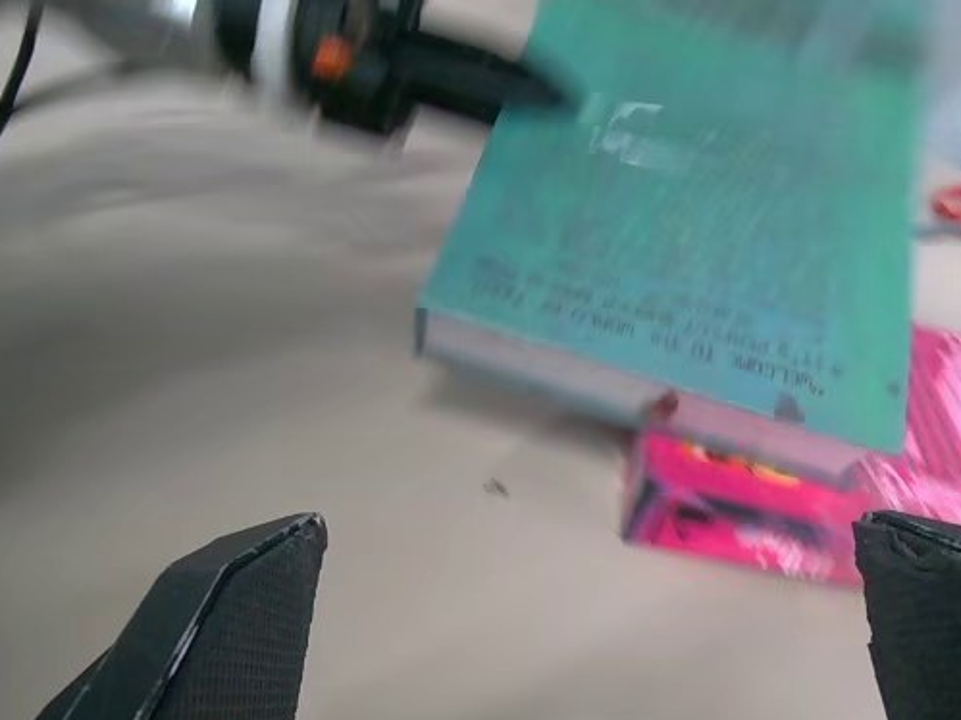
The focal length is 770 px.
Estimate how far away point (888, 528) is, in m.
0.091
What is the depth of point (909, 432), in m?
0.283
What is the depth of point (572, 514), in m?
0.268
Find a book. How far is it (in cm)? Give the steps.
Pixel: (696, 241)
Edge pixels: (459, 219), (909, 241)
Apparent size = √((909 − 459)² + (241 − 219)²) = 451 px
Physical size ≈ 15.9 cm
Distance from the camera = focal length × physical size / apparent size = 770 × 15.9 / 451 = 27.1 cm
